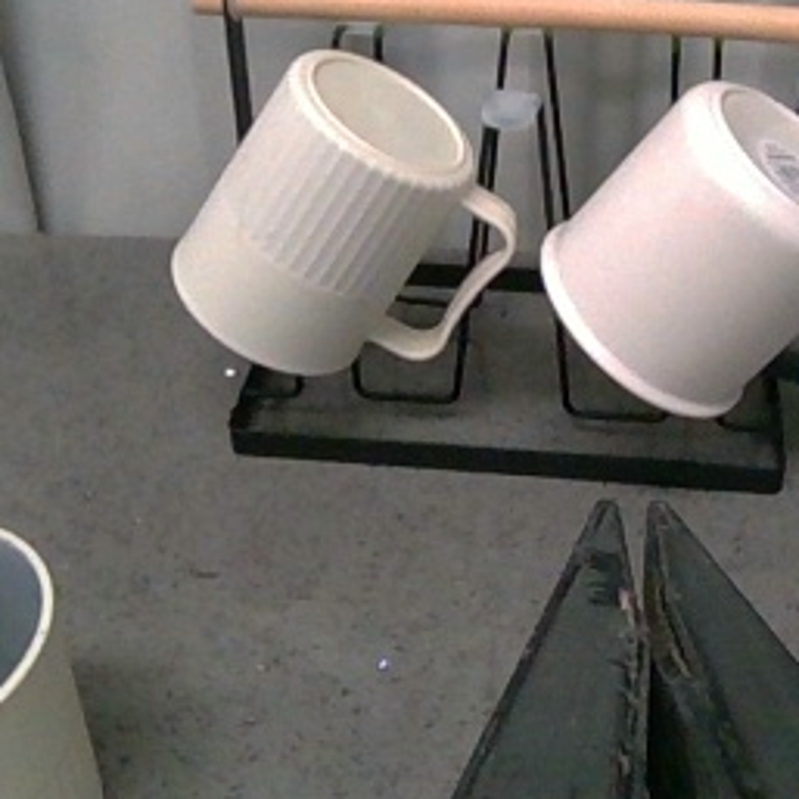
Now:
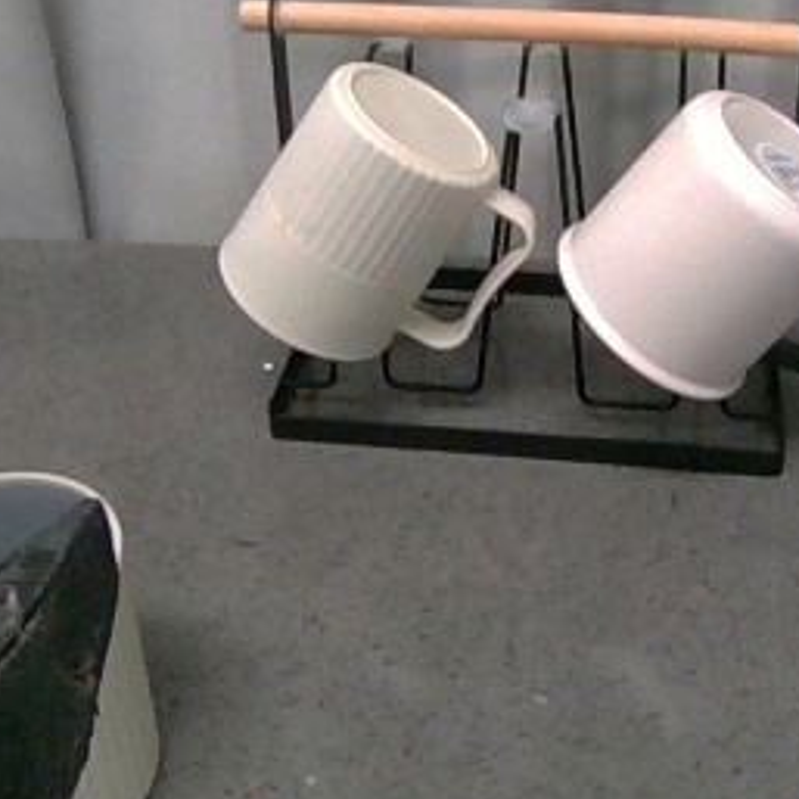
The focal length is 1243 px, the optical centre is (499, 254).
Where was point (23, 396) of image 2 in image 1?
out of view
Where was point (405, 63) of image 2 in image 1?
[374, 49]
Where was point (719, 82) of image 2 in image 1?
[715, 67]
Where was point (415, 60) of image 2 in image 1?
[384, 44]
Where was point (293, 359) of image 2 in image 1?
[255, 370]
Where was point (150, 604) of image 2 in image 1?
[97, 645]
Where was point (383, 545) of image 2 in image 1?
[353, 575]
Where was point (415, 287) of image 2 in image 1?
[385, 294]
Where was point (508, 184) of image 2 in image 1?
[486, 183]
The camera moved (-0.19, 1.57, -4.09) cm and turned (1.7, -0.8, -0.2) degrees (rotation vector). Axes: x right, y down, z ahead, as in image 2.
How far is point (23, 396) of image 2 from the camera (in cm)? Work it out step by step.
Same point in image 1: out of view, so can't triangulate
Depth by eye ≈ 58.0 cm
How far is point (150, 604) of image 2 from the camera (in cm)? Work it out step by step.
Same point in image 1: (97, 645)
Lens distortion: small
Without the rotation = (97, 645) rotated by (-1.7, 0.8, 0.2) degrees = (111, 683)
Disparity in y = 683 - 604 = 79 px
Pixels from centre = 683 - 254 = 429 px
Depth = (focal length · move down - pixels from centre · move ahead) / disparity = (1243 · 1.57 - 429 · (-4.09)) / 79 = (1951.51 - (-1754.61)) / 79 = 3706.12 / 79 = 46.9 cm
